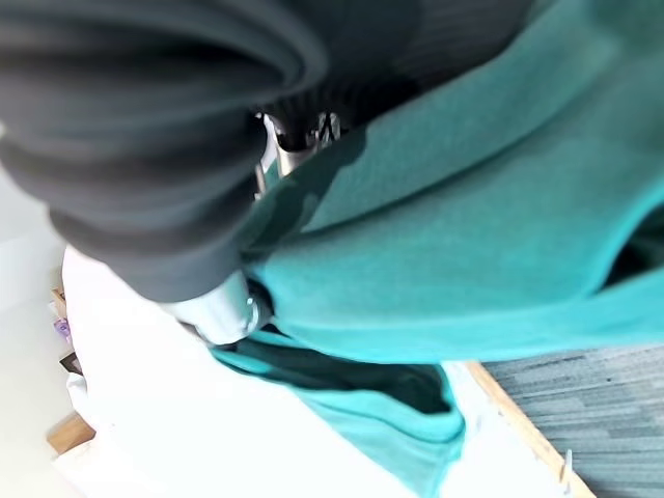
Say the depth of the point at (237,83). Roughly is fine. 0.05 metres.
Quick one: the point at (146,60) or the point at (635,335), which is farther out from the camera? The point at (635,335).
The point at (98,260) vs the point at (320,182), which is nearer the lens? The point at (98,260).
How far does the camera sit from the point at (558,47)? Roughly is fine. 0.06 metres.
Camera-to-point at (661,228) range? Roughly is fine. 0.06 metres.
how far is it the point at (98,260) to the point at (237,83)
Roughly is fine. 0.04 metres.
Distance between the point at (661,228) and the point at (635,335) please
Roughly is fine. 0.02 metres.
